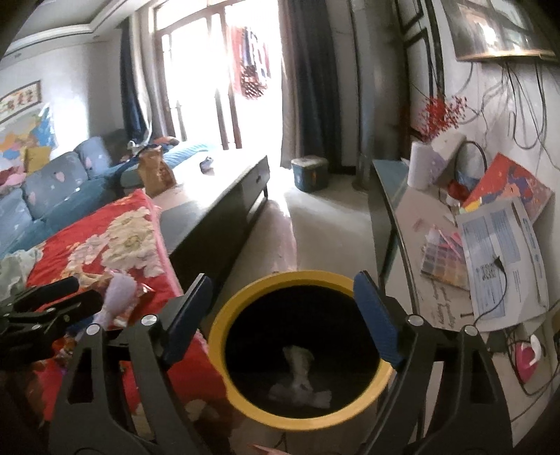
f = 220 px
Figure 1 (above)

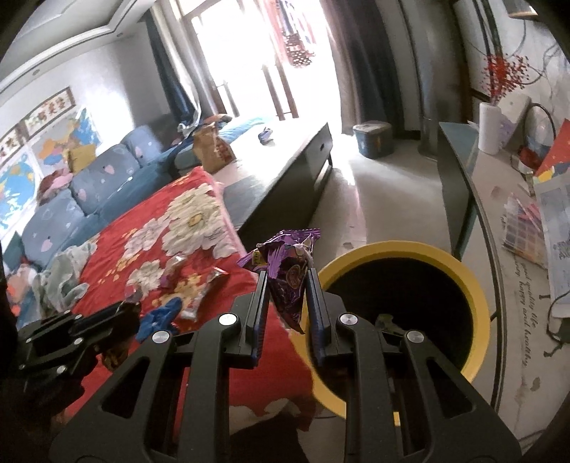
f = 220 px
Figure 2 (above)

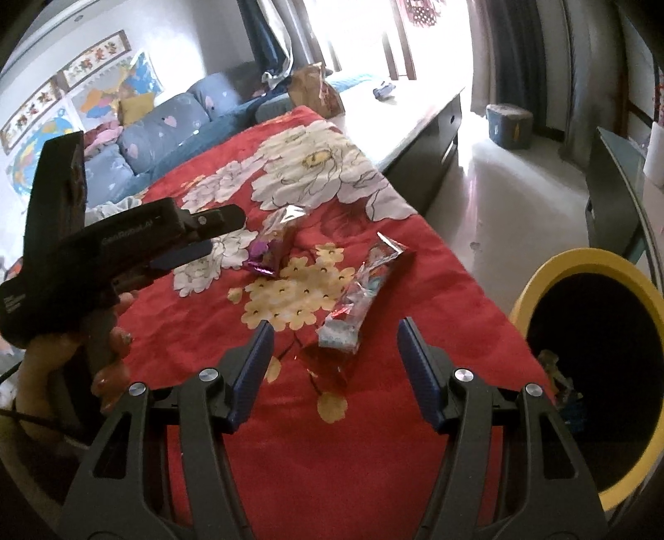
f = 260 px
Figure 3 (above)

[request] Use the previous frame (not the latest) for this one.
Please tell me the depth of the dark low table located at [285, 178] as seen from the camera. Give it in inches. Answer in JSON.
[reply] {"value_in": 35.0}
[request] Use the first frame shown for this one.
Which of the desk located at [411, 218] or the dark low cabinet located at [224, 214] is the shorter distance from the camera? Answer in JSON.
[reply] {"value": "desk"}
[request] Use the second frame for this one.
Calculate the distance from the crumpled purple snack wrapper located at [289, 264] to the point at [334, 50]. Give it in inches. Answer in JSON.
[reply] {"value_in": 78.2}
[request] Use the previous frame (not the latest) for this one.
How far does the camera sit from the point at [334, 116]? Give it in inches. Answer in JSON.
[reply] {"value_in": 84.5}
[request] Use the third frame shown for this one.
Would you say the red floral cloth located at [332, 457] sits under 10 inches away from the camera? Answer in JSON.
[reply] {"value": true}
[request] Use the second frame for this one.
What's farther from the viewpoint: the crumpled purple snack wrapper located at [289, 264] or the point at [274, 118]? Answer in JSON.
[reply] {"value": "point at [274, 118]"}
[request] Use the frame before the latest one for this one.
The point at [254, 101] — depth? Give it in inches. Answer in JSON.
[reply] {"value_in": 94.4}
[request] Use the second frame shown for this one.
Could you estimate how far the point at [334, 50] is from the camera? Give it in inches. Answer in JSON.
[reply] {"value_in": 53.6}
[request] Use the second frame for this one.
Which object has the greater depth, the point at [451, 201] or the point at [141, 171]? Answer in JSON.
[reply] {"value": "point at [141, 171]"}
